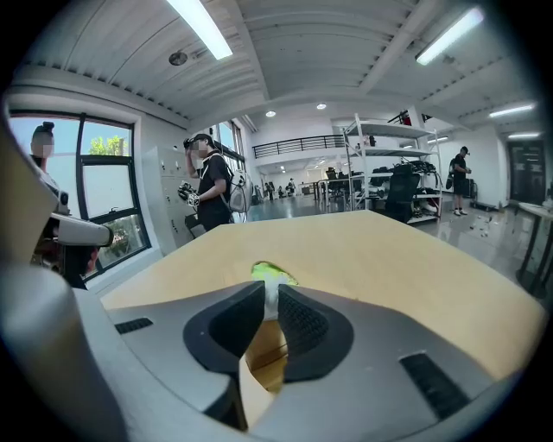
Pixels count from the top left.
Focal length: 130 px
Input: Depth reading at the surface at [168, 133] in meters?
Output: 1.77 m
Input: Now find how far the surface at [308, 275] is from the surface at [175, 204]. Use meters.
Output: 2.04 m
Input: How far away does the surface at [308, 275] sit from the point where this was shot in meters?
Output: 0.28 m
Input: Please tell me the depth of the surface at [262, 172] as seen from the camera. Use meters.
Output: 5.34 m
